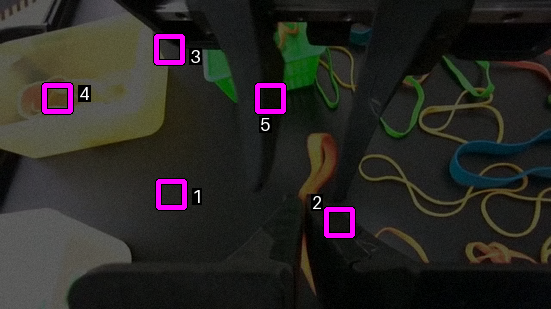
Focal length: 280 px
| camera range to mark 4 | 32.9 cm |
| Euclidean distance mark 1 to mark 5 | 19.0 cm |
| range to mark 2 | 7.9 cm |
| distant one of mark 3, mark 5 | mark 3 |
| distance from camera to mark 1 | 27.1 cm |
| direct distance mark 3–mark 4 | 14.4 cm |
